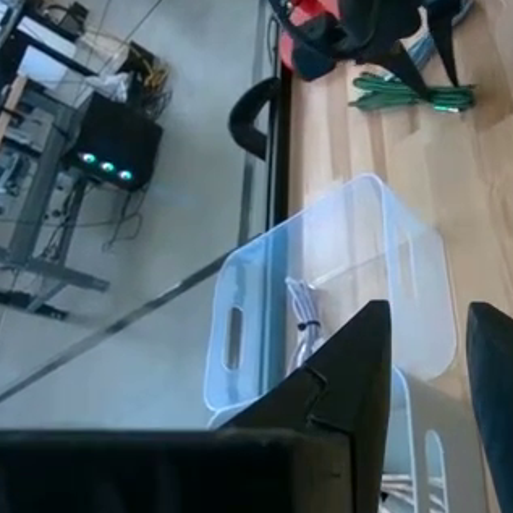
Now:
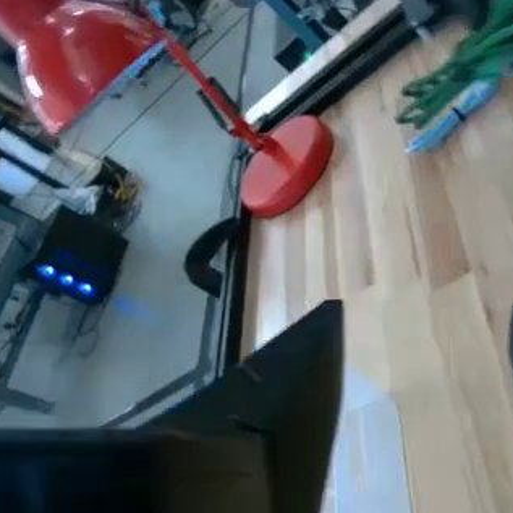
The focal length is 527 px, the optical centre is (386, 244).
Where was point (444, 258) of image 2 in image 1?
[489, 100]
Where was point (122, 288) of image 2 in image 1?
[160, 175]
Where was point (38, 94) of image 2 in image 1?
out of view
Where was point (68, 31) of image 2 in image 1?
out of view
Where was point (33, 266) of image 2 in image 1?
[74, 153]
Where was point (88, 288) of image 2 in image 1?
[128, 175]
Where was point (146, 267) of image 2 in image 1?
[181, 155]
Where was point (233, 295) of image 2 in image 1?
[279, 151]
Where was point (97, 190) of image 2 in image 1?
[127, 77]
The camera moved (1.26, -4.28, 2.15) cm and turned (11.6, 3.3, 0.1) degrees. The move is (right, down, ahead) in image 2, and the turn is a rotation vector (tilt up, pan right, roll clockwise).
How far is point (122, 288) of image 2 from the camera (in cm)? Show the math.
Same point in image 1: (160, 175)
Lens distortion: small
Without the rotation = (160, 175) rotated by (-11.6, -3.3, -0.1) degrees = (124, 282)
Parallax in y = 282 - 288 = -6 px, too small to triangulate
Depth by eye ~ 340.9 cm
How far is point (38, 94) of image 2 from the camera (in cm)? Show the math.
Same point in image 1: out of view, so can't triangulate
Depth by eye ~ 39.5 cm
